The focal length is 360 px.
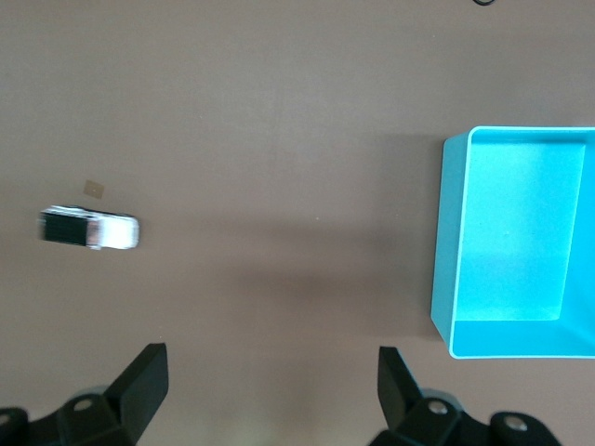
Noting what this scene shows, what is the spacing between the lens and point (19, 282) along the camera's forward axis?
590mm

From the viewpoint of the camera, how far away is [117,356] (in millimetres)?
615

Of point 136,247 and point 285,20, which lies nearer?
point 285,20

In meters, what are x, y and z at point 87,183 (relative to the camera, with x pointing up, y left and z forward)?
(0.065, 0.334, 0.562)

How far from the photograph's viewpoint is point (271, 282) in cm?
59.3

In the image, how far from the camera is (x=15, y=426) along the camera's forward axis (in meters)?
0.098

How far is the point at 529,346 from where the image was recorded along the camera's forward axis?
0.530m

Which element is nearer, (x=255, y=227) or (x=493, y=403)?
(x=255, y=227)

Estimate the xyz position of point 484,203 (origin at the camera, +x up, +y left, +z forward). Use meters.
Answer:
(0.033, -0.294, 0.569)

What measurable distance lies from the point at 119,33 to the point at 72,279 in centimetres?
39.3

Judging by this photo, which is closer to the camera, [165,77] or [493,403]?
[165,77]

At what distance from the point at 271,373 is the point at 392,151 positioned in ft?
1.386

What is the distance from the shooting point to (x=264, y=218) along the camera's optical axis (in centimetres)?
57.3

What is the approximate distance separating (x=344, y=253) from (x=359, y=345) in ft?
0.542

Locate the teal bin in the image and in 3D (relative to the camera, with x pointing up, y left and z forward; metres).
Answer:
(448, 232), at (-0.012, -0.217, 0.523)

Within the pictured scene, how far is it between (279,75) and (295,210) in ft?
0.671

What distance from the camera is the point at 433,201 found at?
0.570m

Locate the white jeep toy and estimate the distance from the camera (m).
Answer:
(89,229), 0.520 m

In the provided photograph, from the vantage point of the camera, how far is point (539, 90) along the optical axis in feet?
1.775
